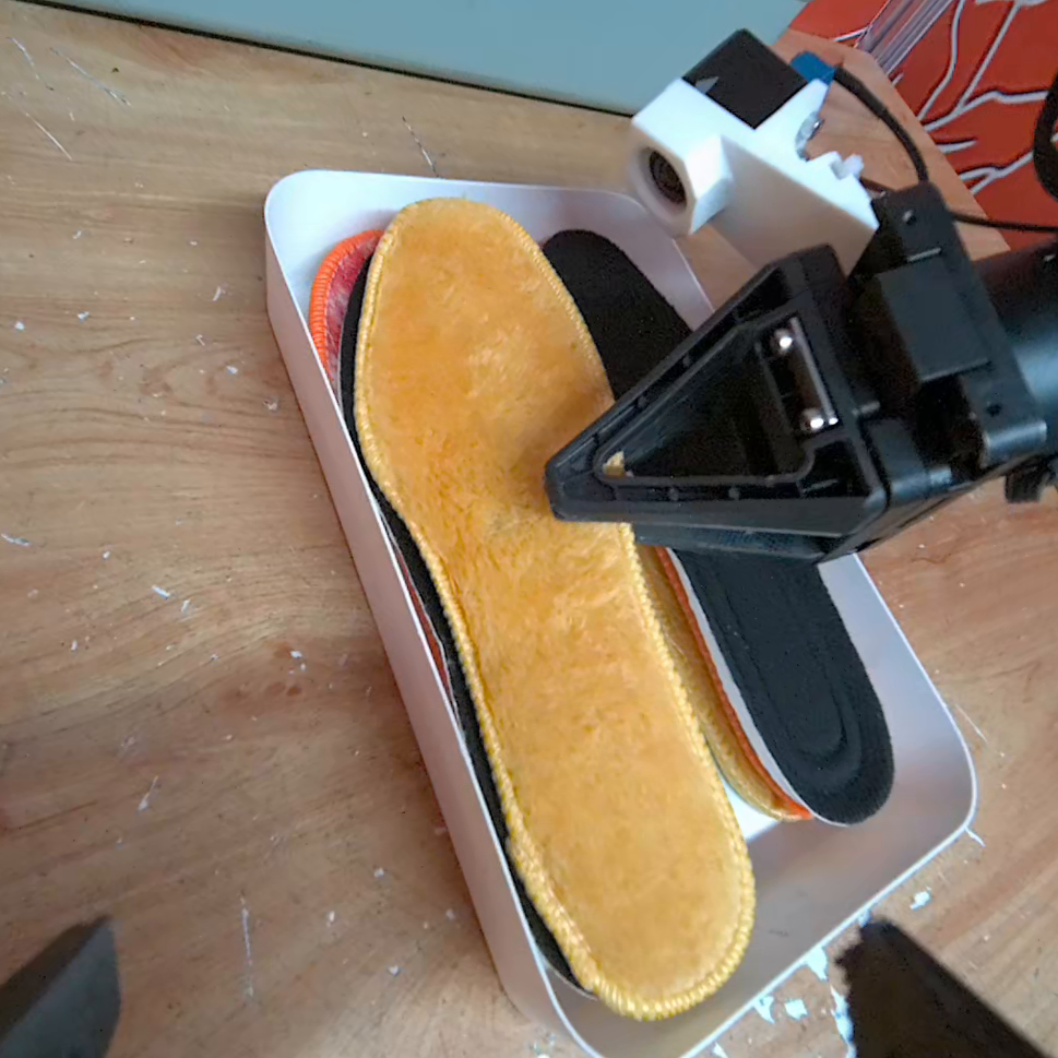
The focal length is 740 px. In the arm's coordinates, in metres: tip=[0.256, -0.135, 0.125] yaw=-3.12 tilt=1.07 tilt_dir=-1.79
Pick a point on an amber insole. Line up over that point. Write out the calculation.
Amber insole: pixel (548, 609)
Spot straight below the gripper: (295, 989)
Error right in the image ~ 0.053 m
Error up in the image ~ 0.089 m
Image right, in the arm's axes = (cos(yaw), sin(yaw)) = (cos(-3.12), sin(-3.12)) = (-1.000, -0.022)
Image up, in the arm's axes = (-sin(yaw), cos(yaw)) = (0.022, -1.000)
Move = error right * image right + error up * image up = 0.053 * (-1.000, -0.022) + 0.089 * (0.022, -1.000) = (-0.051, -0.090) m
Target = tip + move = (0.256, -0.135) + (-0.051, -0.090) = (0.205, -0.225) m
Length of the move = sqrt((-0.051)**2 + (-0.090)**2) = 0.103 m
Lined up before the move (within 0.02 m)? 0.103 >= 0.02, so no
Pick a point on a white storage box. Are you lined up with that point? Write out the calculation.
White storage box: pixel (320, 381)
Spot straight below the gripper: (295, 989)
Error right in the image ~ -0.019 m (as if seen from straight overhead; perspective puts the point's pixel right of the landing spot)
Error up in the image ~ 0.146 m
Image right, in the arm's axes = (cos(yaw), sin(yaw)) = (cos(-3.12), sin(-3.12)) = (-1.000, -0.022)
Image up, in the arm's axes = (-sin(yaw), cos(yaw)) = (0.022, -1.000)
Move = error right * image right + error up * image up = -0.019 * (-1.000, -0.022) + 0.146 * (0.022, -1.000) = (0.022, -0.146) m
Target = tip + move = (0.256, -0.135) + (0.022, -0.146) = (0.278, -0.281) m
Length of the move = sqrt(0.022**2 + (-0.146)**2) = 0.148 m
Lined up (within 0.02 m)? 0.148 >= 0.02, so no
